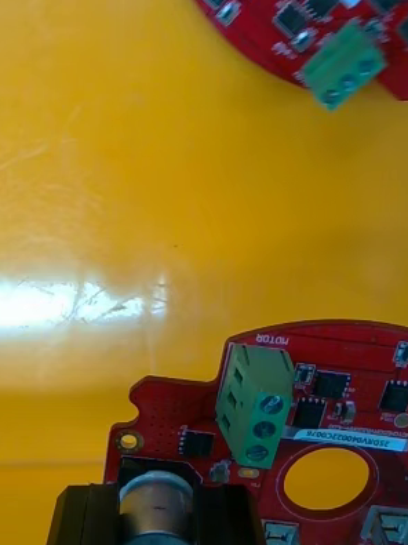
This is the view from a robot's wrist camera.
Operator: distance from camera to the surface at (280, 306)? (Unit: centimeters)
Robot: 18.1 centimeters from the camera.
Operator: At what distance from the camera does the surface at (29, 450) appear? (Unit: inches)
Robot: Somewhere near 8.5 inches.
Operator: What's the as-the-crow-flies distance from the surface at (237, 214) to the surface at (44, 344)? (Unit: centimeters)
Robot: It comes to 8.1 centimeters.
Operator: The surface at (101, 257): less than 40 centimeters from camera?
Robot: Yes.
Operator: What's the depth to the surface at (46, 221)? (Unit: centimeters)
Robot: It's 15.8 centimeters away.
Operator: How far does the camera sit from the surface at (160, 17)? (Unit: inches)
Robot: The surface at (160, 17) sits about 5.0 inches away.
